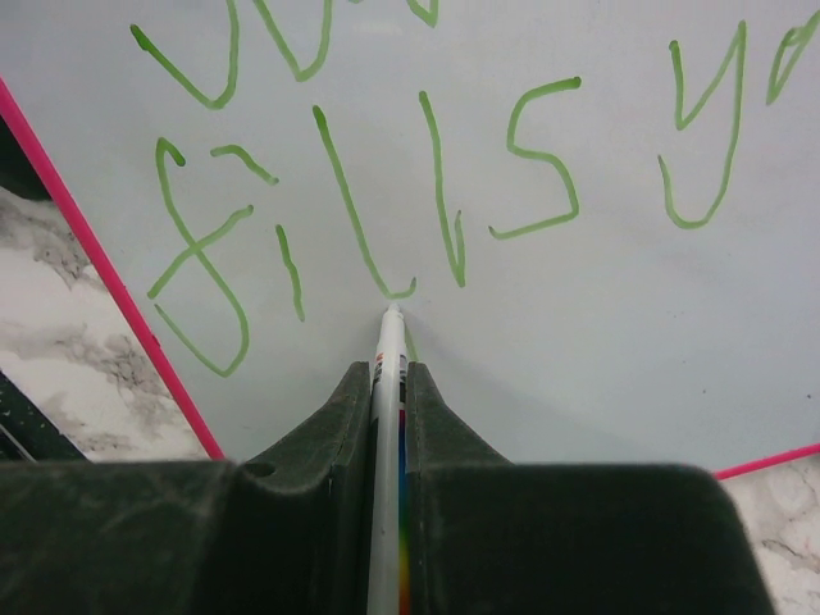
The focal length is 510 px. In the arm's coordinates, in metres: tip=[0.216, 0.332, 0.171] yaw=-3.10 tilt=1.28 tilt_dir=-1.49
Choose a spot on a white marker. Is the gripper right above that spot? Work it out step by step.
White marker: pixel (391, 351)
Spot straight below the gripper: (393, 377)
Error right in the image ≈ -0.001 m
Error up in the image ≈ 0.007 m
Image right, in the arm's axes = (cos(yaw), sin(yaw)) = (cos(-3.10), sin(-3.10)) = (-0.999, -0.042)
Image up, in the arm's axes = (-sin(yaw), cos(yaw)) = (0.042, -0.999)
Move = error right × image right + error up × image up = -0.001 × (-0.999, -0.042) + 0.007 × (0.042, -0.999) = (0.001, -0.007) m
Target = tip + move = (0.216, 0.332) + (0.001, -0.007) = (0.217, 0.325) m
Length of the move = √(0.001² + (-0.007)²) = 0.007 m
Lined up (within 0.02 m)? 0.007 < 0.02, so yes
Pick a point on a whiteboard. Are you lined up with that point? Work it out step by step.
Whiteboard: pixel (591, 237)
Spot straight below the gripper: (393, 377)
Error right in the image ≈ 0.069 m
Error up in the image ≈ 0.056 m
Image right, in the arm's axes = (cos(yaw), sin(yaw)) = (cos(-3.10), sin(-3.10)) = (-0.999, -0.042)
Image up, in the arm's axes = (-sin(yaw), cos(yaw)) = (0.042, -0.999)
Move = error right × image right + error up × image up = 0.069 × (-0.999, -0.042) + 0.056 × (0.042, -0.999) = (-0.067, -0.059) m
Target = tip + move = (0.216, 0.332) + (-0.067, -0.059) = (0.149, 0.273) m
Length of the move = √((-0.067)² + (-0.059)²) = 0.089 m
Lined up (within 0.02 m)? 0.089 ≥ 0.02, so no
